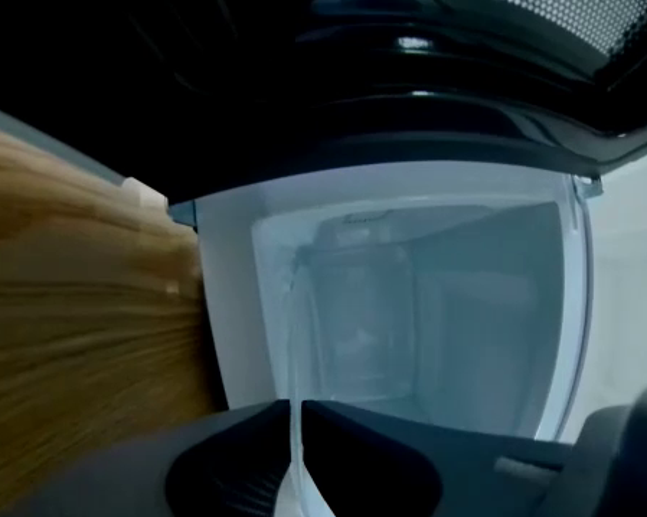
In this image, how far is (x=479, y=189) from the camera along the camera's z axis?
3.72 inches

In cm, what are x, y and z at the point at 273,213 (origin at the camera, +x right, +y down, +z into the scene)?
(-2.1, -1.9, 9.0)

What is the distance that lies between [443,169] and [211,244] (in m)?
0.11

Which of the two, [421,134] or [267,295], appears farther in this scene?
[267,295]

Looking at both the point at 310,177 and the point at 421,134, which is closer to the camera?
the point at 421,134

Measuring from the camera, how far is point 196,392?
8.7cm

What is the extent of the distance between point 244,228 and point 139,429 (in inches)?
3.64

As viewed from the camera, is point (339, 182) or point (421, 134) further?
point (339, 182)

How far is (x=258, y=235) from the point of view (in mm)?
90

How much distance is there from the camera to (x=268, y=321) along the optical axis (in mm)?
89

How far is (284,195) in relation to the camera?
9.0 cm

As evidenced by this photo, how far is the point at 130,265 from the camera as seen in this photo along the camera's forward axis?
65 millimetres

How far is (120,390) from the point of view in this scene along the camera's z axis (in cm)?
4.7

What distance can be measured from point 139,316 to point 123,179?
0.05 meters

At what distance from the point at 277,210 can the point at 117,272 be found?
6.7 cm

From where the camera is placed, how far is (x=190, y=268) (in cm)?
10.2

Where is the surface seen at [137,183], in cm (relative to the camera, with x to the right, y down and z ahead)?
(-7.5, -3.5, 7.1)

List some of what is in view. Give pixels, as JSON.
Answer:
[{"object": "turntable plate", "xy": [297, 356]}]
